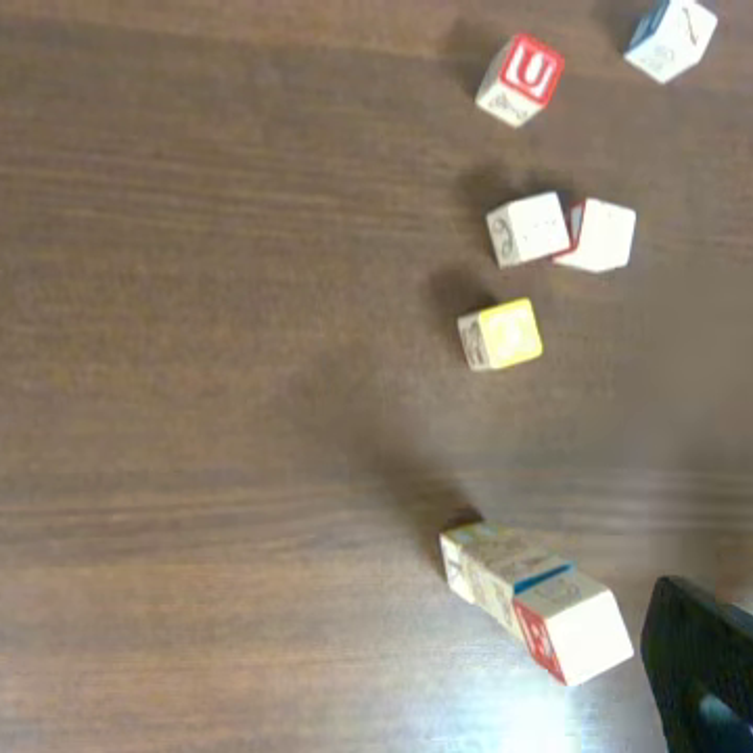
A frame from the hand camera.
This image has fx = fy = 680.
Operator: Hey, how wide's the pale block @ [530, 233]? Round it. Tell me briefly.
Robot: 4cm
Operator: The yellow cube: how wide? Round it. Tell me briefly.
Robot: roughly 4cm
Operator: What distance separates the pale block @ [530, 233] from the camera? Round it. Tell me briefly.
Robot: Approximately 36cm.
Operator: What's the distance to the yellow cube from the camera position? Round it. Answer in a sentence.
Robot: It's about 36cm away.
